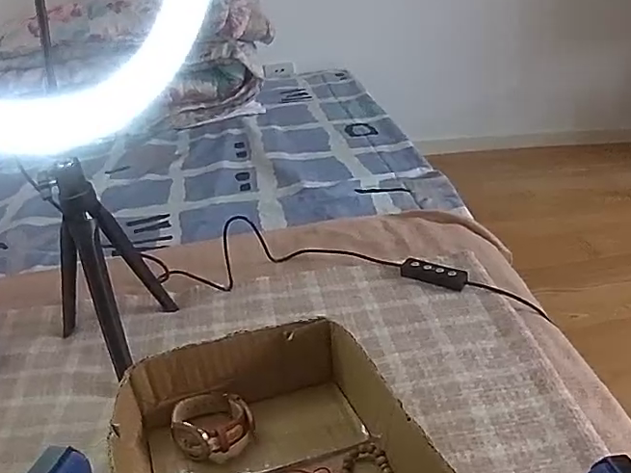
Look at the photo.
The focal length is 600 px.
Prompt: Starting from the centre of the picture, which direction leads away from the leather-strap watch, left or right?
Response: Right

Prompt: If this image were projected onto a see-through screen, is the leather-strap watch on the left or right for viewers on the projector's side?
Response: Left

